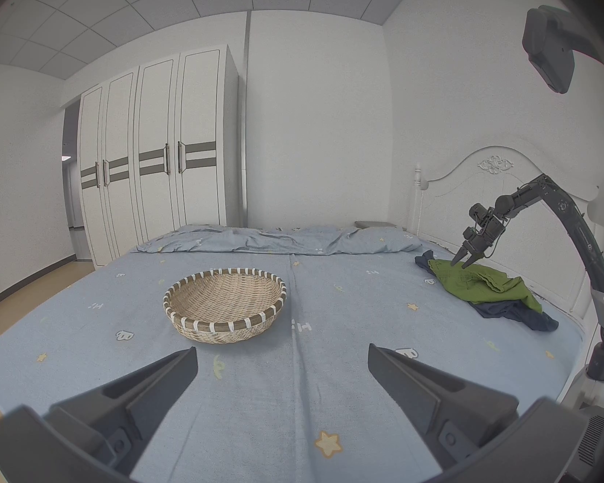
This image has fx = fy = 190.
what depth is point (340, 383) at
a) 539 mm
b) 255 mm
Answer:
b) 255 mm
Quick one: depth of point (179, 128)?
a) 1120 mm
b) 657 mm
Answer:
a) 1120 mm
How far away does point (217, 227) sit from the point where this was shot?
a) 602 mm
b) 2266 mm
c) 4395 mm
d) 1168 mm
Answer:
d) 1168 mm
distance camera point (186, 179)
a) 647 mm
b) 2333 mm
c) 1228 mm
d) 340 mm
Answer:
c) 1228 mm
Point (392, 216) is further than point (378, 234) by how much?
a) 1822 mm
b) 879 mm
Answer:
b) 879 mm
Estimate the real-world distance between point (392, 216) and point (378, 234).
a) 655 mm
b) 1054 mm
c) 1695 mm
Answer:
b) 1054 mm
